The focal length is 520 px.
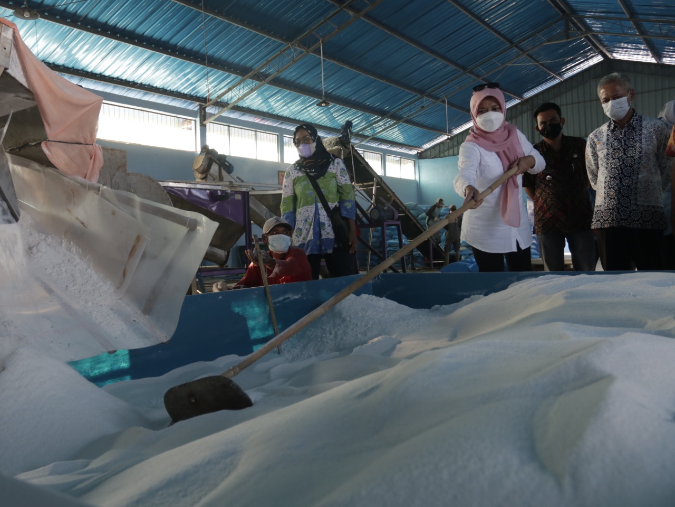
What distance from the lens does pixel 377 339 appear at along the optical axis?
1833mm

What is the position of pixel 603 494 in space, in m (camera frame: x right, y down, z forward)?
(0.26, 0.24, 0.51)

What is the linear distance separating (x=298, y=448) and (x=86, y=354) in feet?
3.63

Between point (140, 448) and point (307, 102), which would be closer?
point (140, 448)

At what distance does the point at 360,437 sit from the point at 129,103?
356 inches

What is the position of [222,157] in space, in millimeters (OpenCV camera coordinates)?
(-1199, -1002, 5379)

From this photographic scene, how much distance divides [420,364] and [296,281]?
64.6 inches

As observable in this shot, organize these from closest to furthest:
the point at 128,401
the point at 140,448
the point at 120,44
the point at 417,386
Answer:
1. the point at 417,386
2. the point at 140,448
3. the point at 128,401
4. the point at 120,44

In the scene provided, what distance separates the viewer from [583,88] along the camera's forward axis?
1397 centimetres

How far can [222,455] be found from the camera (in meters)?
0.75

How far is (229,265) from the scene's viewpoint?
915cm

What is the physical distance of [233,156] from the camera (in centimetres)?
1041

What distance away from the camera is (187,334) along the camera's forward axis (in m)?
1.92

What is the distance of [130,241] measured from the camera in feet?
5.83

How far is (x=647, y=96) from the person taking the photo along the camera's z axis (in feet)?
41.8

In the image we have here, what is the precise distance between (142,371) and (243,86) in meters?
8.53

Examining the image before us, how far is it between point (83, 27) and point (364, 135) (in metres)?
7.49

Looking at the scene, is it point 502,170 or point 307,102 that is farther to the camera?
point 307,102

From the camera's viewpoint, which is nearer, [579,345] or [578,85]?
[579,345]

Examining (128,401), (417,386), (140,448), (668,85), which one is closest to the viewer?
(417,386)

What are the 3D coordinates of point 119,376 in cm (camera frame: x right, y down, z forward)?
(-73, 41, 173)

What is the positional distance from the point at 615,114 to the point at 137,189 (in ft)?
8.14

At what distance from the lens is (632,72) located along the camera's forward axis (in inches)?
517
